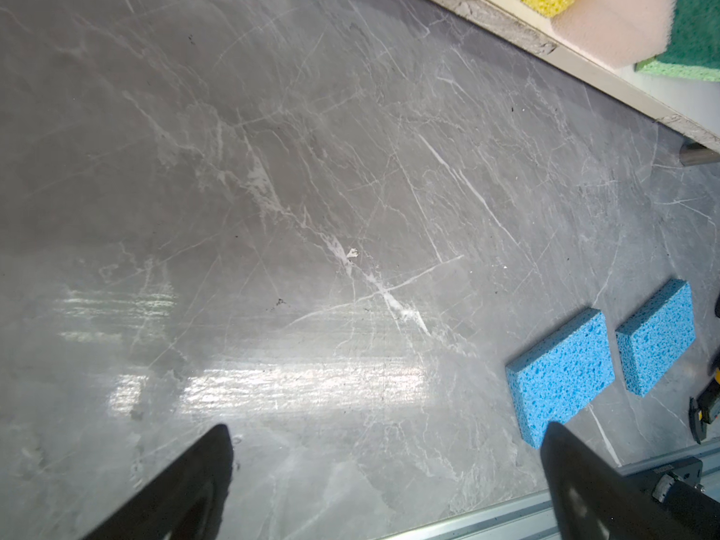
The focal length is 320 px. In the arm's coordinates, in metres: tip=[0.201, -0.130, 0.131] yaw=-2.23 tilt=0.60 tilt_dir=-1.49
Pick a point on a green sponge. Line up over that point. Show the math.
Green sponge: pixel (710, 51)
Where the gripper would land: (305, 333)
Error right in the picture ≈ 0.247 m
Error up in the picture ≈ 0.168 m
Picture right, in the arm's axes = (cos(yaw), sin(yaw)) = (cos(-2.23), sin(-2.23)) = (-0.612, -0.790)
Picture up, in the arm's axes = (-sin(yaw), cos(yaw)) = (0.790, -0.612)
Move = error right × picture right + error up × picture up = 0.247 × (-0.612, -0.790) + 0.168 × (0.790, -0.612) = (-0.018, -0.298) m
Goal = tip + move = (0.201, -0.130) + (-0.018, -0.298) = (0.183, -0.428) m
Length of the move = √((-0.018)² + (-0.298)²) = 0.299 m
Lined up before moving (within 0.02 m)? 0.299 ≥ 0.02, so no
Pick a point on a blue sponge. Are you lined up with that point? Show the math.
Blue sponge: pixel (555, 379)
Where the gripper would land: (305, 333)
Error right in the picture ≈ 0.216 m
Error up in the picture ≈ -0.064 m
Picture right, in the arm's axes = (cos(yaw), sin(yaw)) = (cos(-2.23), sin(-2.23)) = (-0.612, -0.790)
Picture up, in the arm's axes = (-sin(yaw), cos(yaw)) = (0.790, -0.612)
Move = error right × picture right + error up × picture up = 0.216 × (-0.612, -0.790) + (-0.064) × (0.790, -0.612) = (-0.183, -0.131) m
Goal = tip + move = (0.201, -0.130) + (-0.183, -0.131) = (0.018, -0.261) m
Length of the move = √((-0.183)² + (-0.131)²) = 0.225 m
Lined up (within 0.02 m)? 0.225 ≥ 0.02, so no
